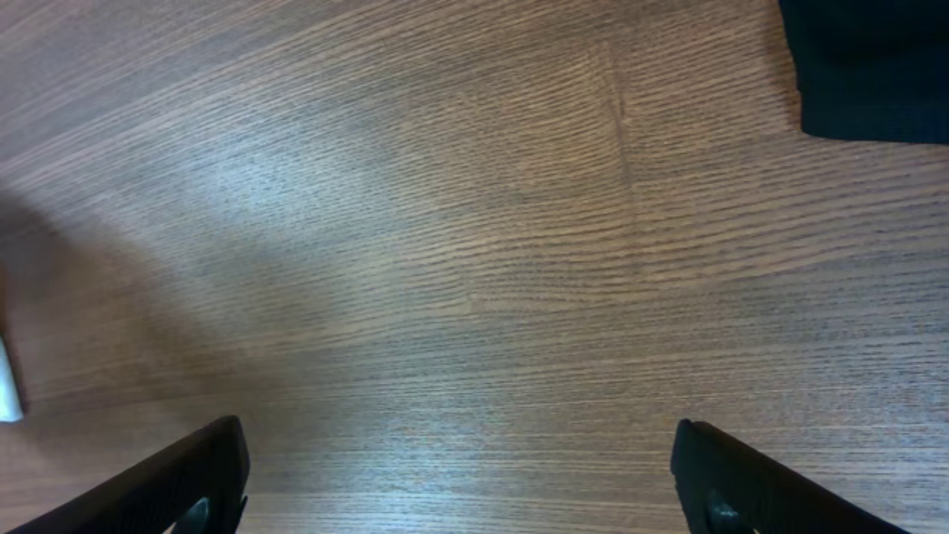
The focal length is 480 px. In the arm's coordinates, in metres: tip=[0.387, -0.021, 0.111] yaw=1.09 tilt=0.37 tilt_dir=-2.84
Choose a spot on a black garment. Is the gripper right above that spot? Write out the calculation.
Black garment: at (868, 43)
Going straight down, the gripper lands at: (545, 300)
Offset right in the picture ≈ 0.105 m
Offset up in the picture ≈ 0.097 m
Picture right, in the arm's axes = (cos(yaw), sin(yaw)) = (cos(1.09), sin(1.09)) = (0.462, 0.887)
Picture up, in the arm's axes = (-sin(yaw), cos(yaw)) = (-0.887, 0.462)
Move = offset right × picture right + offset up × picture up = 0.105 × (0.462, 0.887) + 0.097 × (-0.887, 0.462) = (-0.038, 0.138) m
Target = tip + move = (0.387, -0.021) + (-0.038, 0.138) = (0.349, 0.117) m
Distance to move = √((-0.038)² + 0.138²) = 0.143 m
Lined up (within 0.02 m)? 0.143 ≥ 0.02, so no
